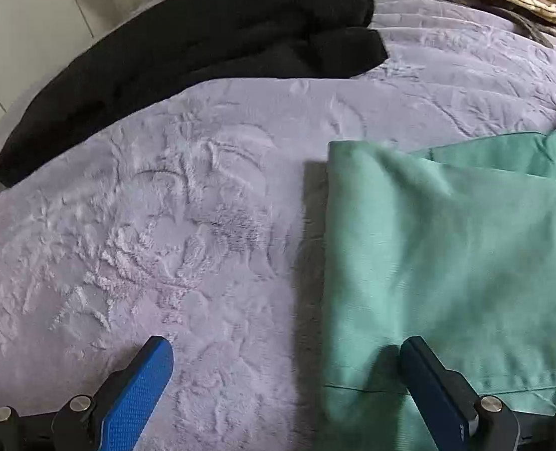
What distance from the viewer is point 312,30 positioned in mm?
236

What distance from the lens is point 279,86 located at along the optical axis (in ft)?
0.683

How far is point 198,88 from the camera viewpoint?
21.9 cm

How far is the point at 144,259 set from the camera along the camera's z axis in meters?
0.145

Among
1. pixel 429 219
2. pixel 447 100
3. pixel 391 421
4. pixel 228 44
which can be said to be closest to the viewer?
pixel 391 421

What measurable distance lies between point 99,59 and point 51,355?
26.3 cm

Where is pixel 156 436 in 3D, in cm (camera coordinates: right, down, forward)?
(-5.3, 8.9, 10.1)

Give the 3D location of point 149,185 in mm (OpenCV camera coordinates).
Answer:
(-76, -24, 171)

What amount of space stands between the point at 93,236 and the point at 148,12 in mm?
226

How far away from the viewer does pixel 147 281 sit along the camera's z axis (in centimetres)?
13.9

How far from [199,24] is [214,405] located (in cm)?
28.8

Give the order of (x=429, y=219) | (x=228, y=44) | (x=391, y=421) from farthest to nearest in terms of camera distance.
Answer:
(x=228, y=44), (x=429, y=219), (x=391, y=421)

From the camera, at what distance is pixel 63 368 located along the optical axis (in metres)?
0.121

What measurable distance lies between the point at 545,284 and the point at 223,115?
0.684 ft

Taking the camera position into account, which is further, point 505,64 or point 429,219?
point 505,64

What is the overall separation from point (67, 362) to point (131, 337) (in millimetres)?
46

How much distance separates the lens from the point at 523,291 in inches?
4.01

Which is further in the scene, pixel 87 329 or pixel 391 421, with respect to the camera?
pixel 87 329

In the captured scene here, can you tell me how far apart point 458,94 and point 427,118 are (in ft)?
0.168

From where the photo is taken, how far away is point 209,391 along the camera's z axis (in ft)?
0.364

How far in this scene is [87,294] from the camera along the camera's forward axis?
0.140 meters

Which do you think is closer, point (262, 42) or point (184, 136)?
point (184, 136)

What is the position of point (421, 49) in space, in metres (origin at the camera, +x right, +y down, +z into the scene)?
(0.152, -0.193, 0.267)
